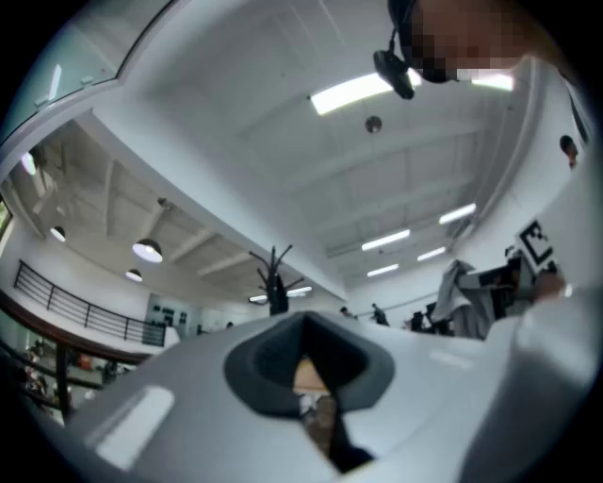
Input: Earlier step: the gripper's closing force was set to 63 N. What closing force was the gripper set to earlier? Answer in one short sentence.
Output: The gripper's closing force was set to 63 N.
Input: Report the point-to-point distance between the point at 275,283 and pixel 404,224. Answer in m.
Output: roughly 4.73 meters
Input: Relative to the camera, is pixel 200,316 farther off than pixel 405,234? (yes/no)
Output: yes
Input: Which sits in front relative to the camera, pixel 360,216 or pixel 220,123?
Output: pixel 220,123
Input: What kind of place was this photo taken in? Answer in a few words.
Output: A large indoor workspace
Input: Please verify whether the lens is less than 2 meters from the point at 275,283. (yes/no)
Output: yes
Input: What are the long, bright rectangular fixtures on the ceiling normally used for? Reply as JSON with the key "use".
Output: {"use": "lighting the room"}
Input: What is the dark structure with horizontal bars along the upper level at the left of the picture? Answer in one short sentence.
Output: It is a railing.
